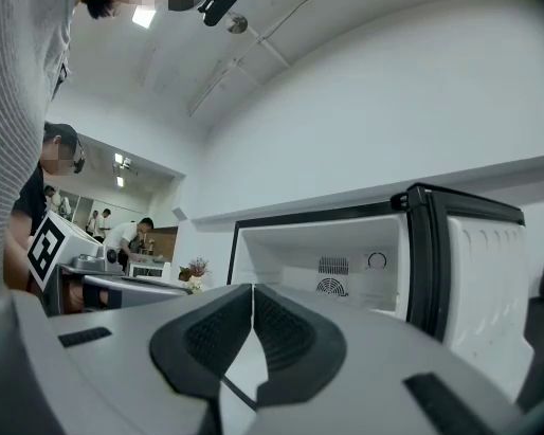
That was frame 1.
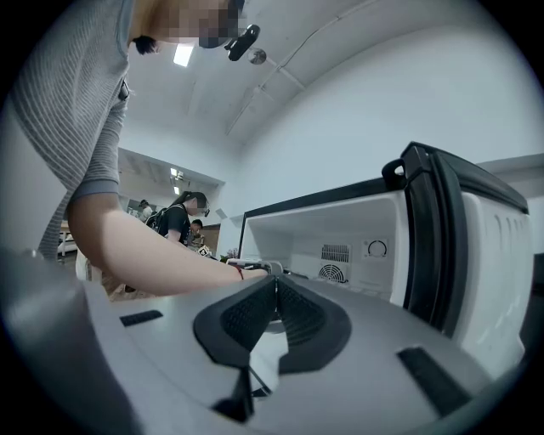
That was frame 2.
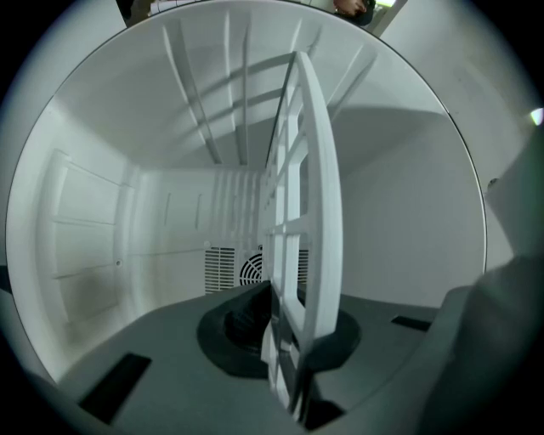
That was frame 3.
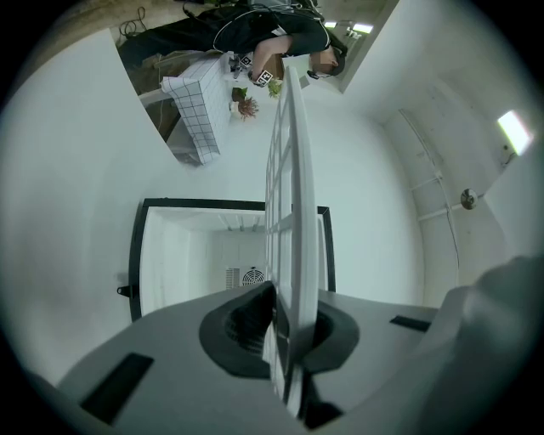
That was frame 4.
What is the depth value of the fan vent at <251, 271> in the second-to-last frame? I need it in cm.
19 cm
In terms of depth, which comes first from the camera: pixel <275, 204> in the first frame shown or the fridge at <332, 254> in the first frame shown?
the fridge at <332, 254> in the first frame shown
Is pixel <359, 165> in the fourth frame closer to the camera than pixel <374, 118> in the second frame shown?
no
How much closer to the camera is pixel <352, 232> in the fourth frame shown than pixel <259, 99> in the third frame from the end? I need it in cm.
60 cm
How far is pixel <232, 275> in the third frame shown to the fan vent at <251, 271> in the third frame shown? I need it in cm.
3 cm
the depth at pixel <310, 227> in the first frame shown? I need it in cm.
32 cm
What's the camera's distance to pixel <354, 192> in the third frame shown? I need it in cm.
18 cm
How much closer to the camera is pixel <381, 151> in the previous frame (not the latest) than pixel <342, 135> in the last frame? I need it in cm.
107 cm
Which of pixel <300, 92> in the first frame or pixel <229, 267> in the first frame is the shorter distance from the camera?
pixel <229, 267> in the first frame
